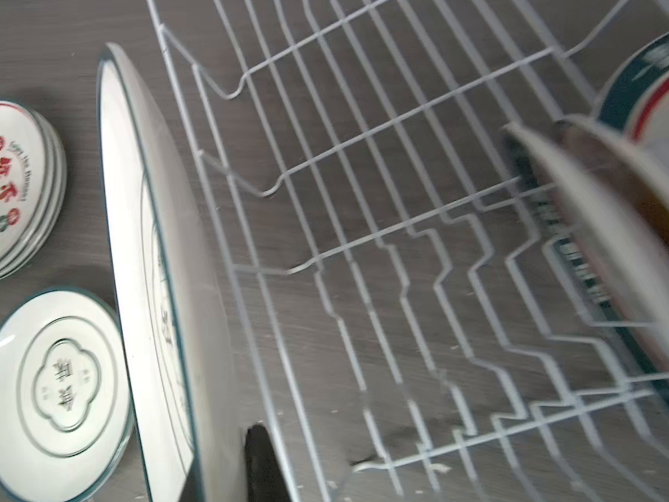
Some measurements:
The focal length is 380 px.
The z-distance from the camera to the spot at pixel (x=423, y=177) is 13.7 in.
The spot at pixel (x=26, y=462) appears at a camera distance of 11.6 in.
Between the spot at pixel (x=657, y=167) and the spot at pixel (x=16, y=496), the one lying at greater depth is the spot at pixel (x=16, y=496).
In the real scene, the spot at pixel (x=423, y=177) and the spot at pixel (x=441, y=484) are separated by 8.6 in, point to point.
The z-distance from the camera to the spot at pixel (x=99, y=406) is 11.9 in.
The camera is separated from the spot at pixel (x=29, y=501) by 11.1 in.
